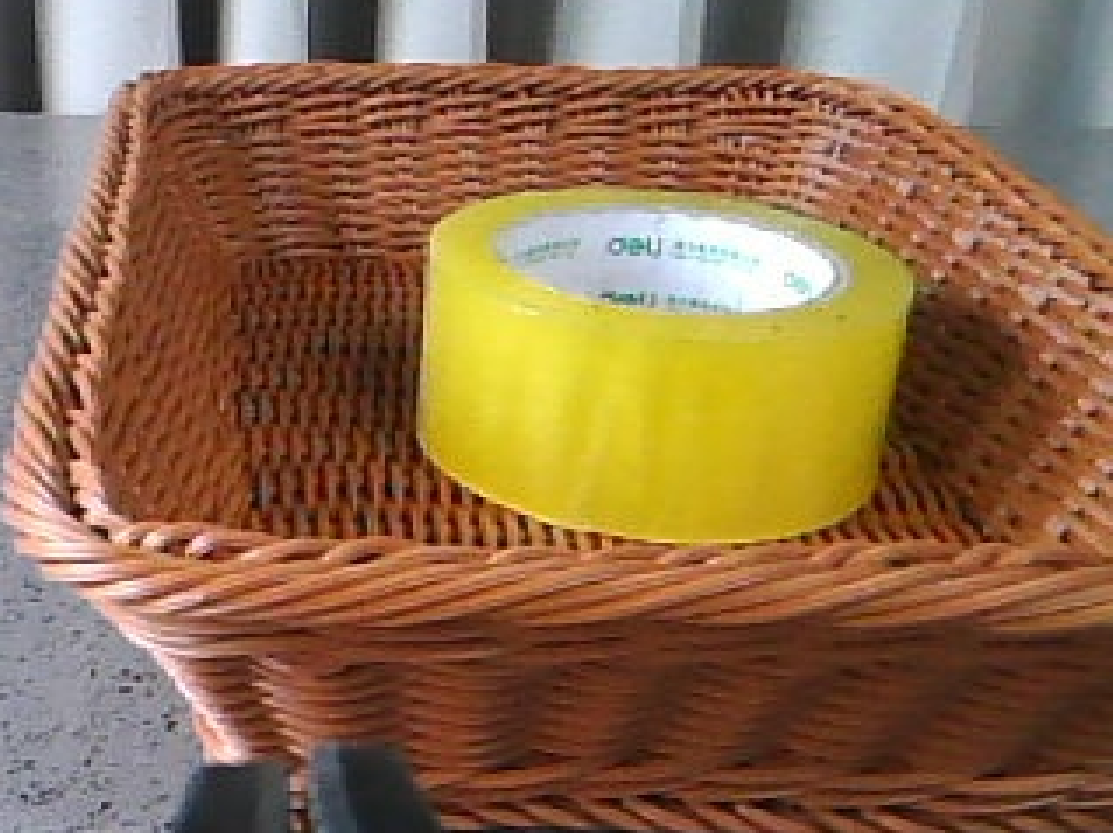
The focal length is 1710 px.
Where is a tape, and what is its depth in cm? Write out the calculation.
Location: (652, 362)
Opposite edges: (425, 349), (893, 383)
Apparent size = √((893 − 425)² + (383 − 349)²) = 469 px
Actual size ≈ 10.3 cm
Depth = focal length × actual size ÷ apparent size = 1710 × 10.3 ÷ 469 = 37.6 cm
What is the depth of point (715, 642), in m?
0.244
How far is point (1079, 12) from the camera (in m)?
0.792
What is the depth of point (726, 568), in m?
0.242
